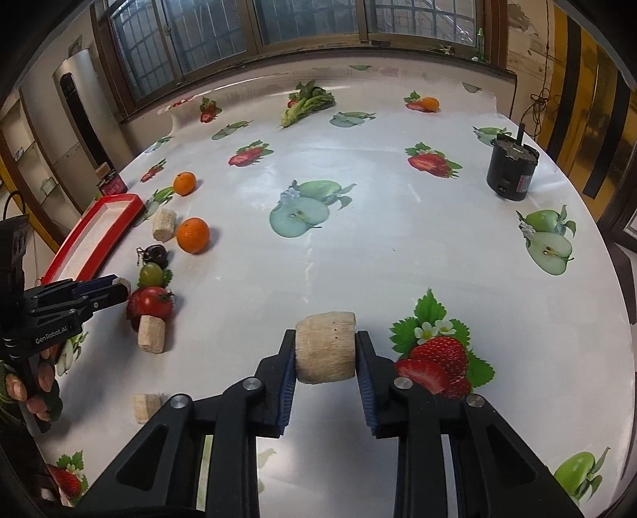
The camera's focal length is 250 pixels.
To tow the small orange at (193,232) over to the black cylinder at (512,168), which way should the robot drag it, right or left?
Right
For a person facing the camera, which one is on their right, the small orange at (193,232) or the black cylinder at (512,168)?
The small orange
